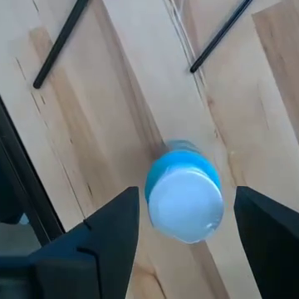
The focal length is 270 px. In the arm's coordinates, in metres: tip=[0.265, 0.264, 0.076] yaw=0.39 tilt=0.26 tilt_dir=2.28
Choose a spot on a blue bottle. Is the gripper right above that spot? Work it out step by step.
Blue bottle: at (182, 190)
Going straight down, the gripper lands at: (191, 194)
Offset right in the image ~ -0.004 m
Offset up in the image ~ 0.006 m
Image right, in the arm's axes = (cos(yaw), sin(yaw)) = (cos(0.39), sin(0.39)) = (0.925, 0.380)
Image up, in the arm's axes = (-sin(yaw), cos(yaw)) = (-0.380, 0.925)
Move = offset right * image right + offset up * image up = -0.004 * (0.925, 0.380) + 0.006 * (-0.380, 0.925) = (-0.006, 0.004) m
New position = tip + move = (0.265, 0.264) + (-0.006, 0.004) = (0.259, 0.268) m
Distance to move = sqrt((-0.006)**2 + 0.004**2) = 0.007 m
Lined up (within 0.02 m)? 0.007 < 0.02, so yes
